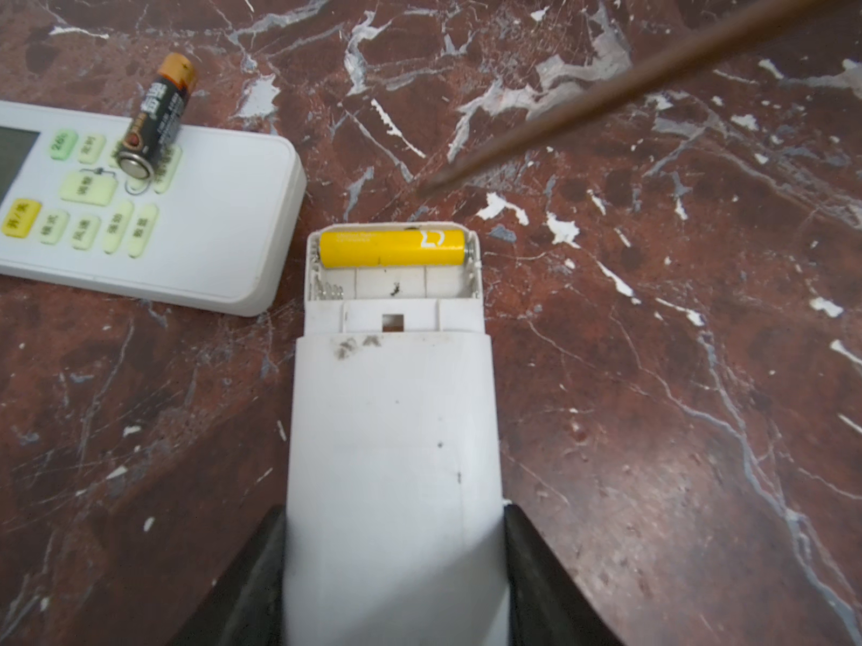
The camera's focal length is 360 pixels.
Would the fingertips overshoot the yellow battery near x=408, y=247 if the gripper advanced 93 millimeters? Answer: Yes.
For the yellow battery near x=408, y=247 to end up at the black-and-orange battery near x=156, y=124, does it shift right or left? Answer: left
